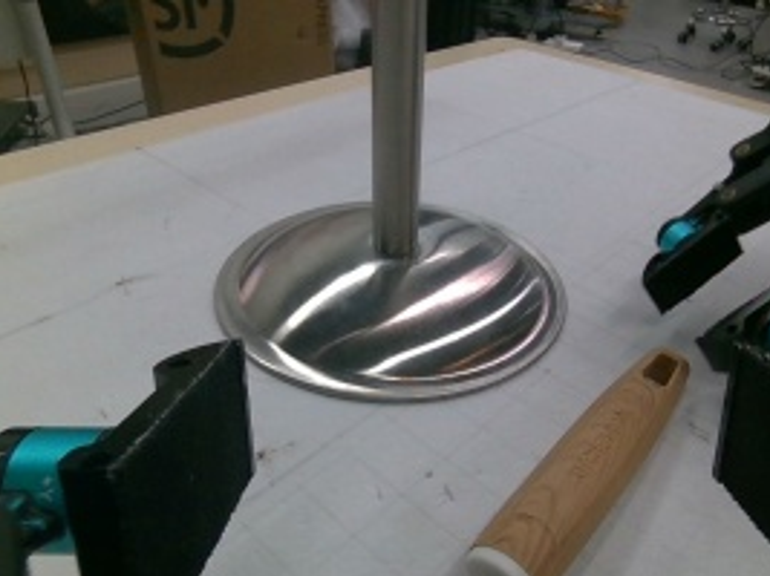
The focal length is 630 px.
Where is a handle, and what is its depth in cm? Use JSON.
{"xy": [532, 540], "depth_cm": 15.5}
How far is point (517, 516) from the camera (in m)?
0.160
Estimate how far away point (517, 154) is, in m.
0.400
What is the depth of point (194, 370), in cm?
8.6
